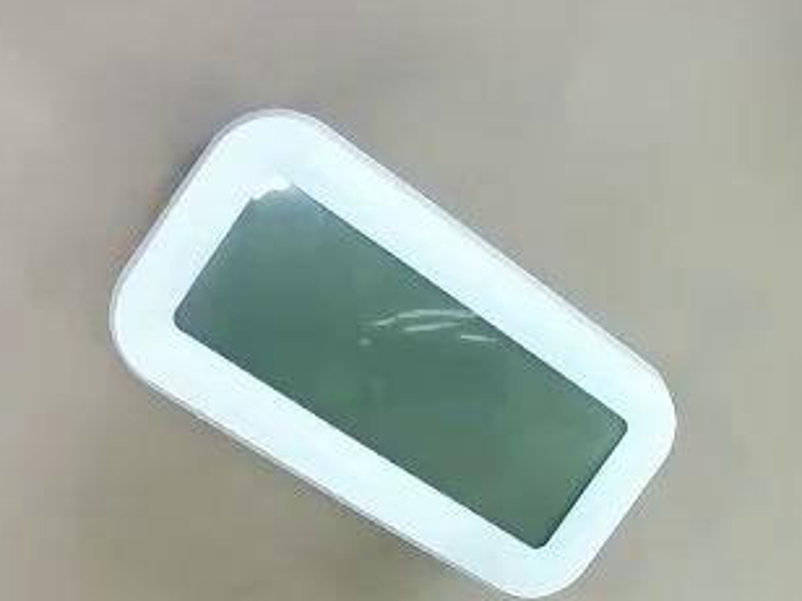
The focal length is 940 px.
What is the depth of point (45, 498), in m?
0.24
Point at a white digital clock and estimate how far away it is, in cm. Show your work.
Pixel: (300, 300)
Opposite edges: (311, 483), (478, 241)
Size in the image = √((478 − 311)² + (483 − 241)²) = 294 px
Physical size ≈ 6.9 cm
Depth = focal length × physical size / size in the image = 940 × 6.9 / 294 = 22.1 cm
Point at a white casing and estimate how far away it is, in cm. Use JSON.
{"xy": [266, 152], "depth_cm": 19.5}
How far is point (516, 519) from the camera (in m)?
0.23
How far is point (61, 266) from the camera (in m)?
0.23
